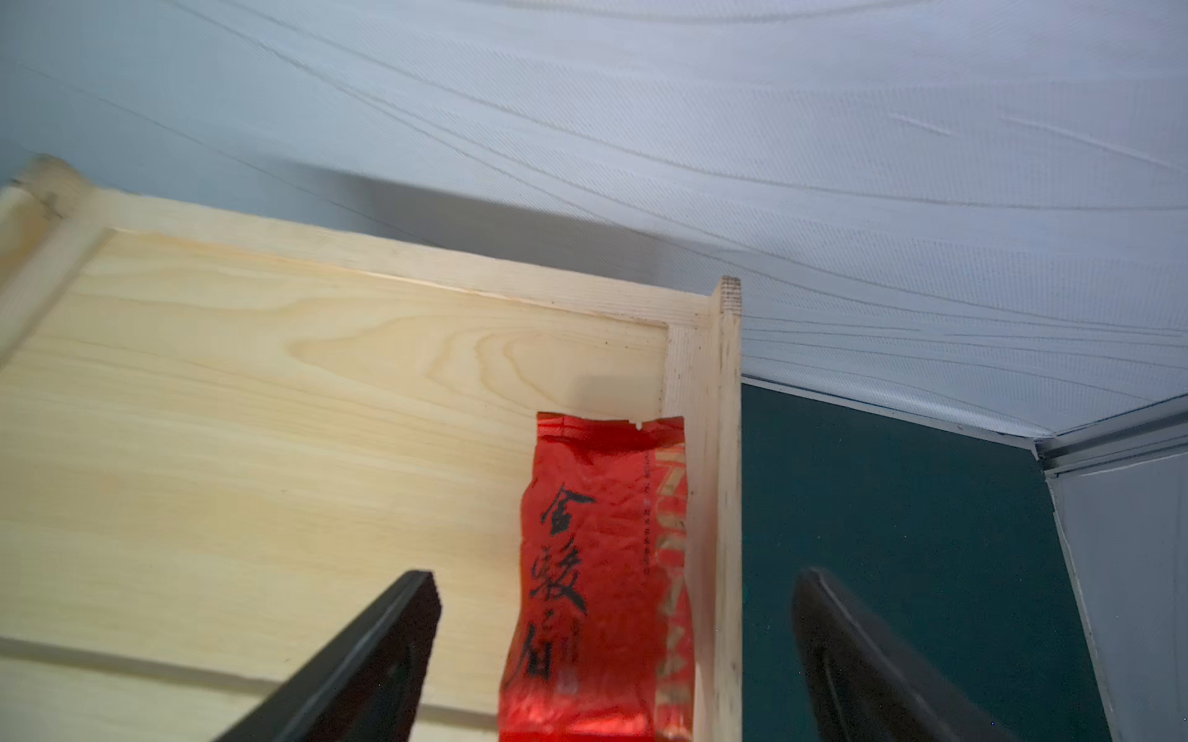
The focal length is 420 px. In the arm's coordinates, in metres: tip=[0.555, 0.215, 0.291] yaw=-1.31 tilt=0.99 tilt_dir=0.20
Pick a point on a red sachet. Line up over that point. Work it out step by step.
Red sachet: at (600, 655)
Spot straight below the gripper: (600, 603)
Offset right in the image ~ 0.000 m
Offset up in the image ~ -0.011 m
Image right, in the arm's axes = (cos(yaw), sin(yaw)) = (cos(-1.31), sin(-1.31)) = (0.258, -0.966)
Image up, in the arm's axes = (-sin(yaw), cos(yaw)) = (0.966, 0.258)
Move = offset right * image right + offset up * image up = 0.000 * (0.258, -0.966) + (-0.011) * (0.966, 0.258) = (-0.011, -0.003) m
Target = tip + move = (0.555, 0.215) + (-0.011, -0.003) = (0.544, 0.212) m
Distance to move = sqrt((-0.011)**2 + (-0.003)**2) = 0.011 m
Already lined up (within 0.02 m)? 0.011 < 0.02, so yes
